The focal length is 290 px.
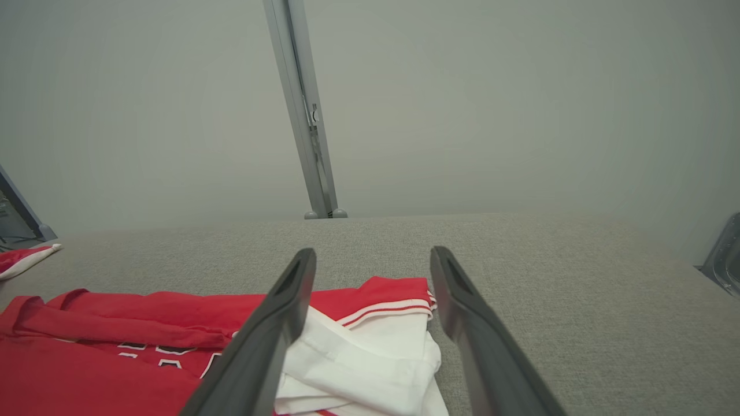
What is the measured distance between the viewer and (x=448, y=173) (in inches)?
26.11

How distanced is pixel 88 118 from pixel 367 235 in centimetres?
82.3

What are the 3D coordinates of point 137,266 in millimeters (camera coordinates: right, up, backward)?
(-308, -45, -371)

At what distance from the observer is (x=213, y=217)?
80.8 centimetres

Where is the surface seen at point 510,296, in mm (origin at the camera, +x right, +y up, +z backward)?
(133, -61, -268)

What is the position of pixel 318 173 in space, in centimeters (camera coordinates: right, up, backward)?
(-13.0, 14.8, -71.5)

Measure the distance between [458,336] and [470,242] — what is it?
291mm

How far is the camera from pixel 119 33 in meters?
0.579

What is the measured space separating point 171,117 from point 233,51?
23.3 cm

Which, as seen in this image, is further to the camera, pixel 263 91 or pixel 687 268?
pixel 263 91

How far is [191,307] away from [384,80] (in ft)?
1.759

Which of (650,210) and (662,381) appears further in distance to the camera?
(650,210)

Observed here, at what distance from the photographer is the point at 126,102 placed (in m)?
0.658

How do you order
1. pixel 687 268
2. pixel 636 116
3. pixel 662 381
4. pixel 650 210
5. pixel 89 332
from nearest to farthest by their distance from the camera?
pixel 662 381, pixel 89 332, pixel 687 268, pixel 636 116, pixel 650 210

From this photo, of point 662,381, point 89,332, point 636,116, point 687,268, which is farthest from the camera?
point 636,116

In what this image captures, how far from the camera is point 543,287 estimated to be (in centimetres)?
27.6

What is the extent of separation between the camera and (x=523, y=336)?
22.9 centimetres

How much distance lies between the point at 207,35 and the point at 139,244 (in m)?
0.444

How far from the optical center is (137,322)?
24.3 cm

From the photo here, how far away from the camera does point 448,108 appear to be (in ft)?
1.938

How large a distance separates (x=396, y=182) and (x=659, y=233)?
63.8 cm

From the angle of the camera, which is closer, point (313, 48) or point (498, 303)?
point (498, 303)

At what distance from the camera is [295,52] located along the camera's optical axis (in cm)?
57.9
